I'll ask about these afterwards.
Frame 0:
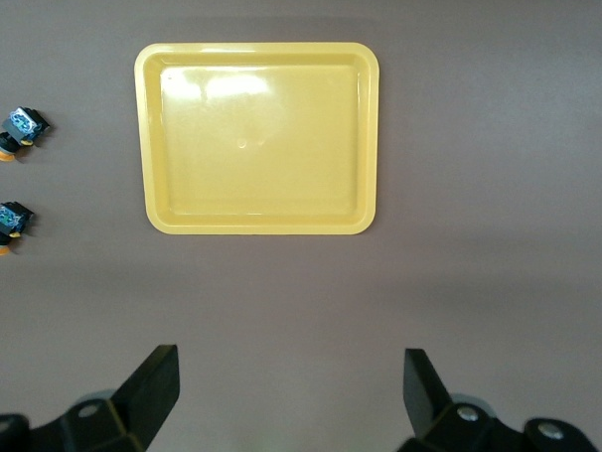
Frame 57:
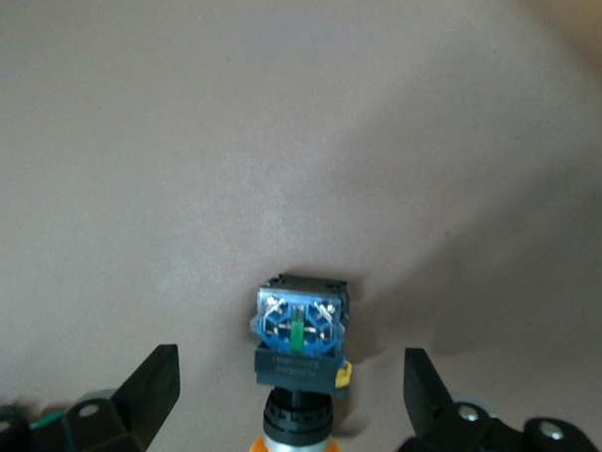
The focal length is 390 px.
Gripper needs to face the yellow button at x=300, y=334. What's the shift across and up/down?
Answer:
right: 0.003 metres, up: 0.017 metres
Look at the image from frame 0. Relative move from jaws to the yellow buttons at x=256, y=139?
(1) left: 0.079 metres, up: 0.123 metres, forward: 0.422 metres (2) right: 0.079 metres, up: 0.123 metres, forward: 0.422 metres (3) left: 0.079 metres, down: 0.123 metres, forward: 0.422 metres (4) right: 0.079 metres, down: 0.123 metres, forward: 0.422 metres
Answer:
1
